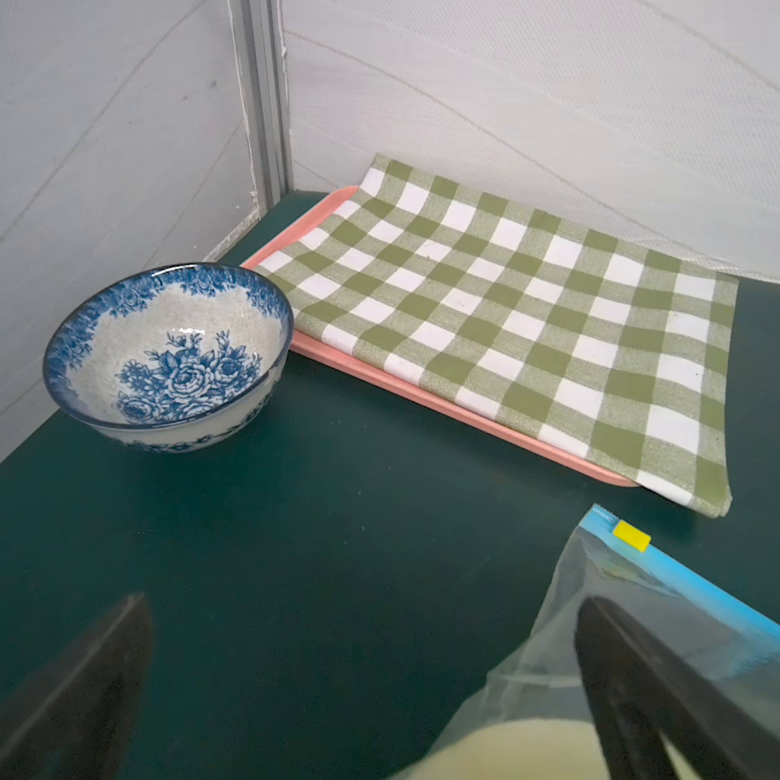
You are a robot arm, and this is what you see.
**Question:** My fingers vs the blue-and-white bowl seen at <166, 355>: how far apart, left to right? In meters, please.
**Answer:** Left by 0.115 m.

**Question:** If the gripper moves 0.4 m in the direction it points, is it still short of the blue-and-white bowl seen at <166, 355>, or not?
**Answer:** Nope.

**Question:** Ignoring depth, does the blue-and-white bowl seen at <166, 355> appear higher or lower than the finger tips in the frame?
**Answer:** Higher.

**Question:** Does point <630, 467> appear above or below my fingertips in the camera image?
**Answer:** Above.

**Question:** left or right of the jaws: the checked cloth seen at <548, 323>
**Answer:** Right.

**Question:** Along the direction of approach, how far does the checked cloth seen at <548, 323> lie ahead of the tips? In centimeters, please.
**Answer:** About 22.3 cm.

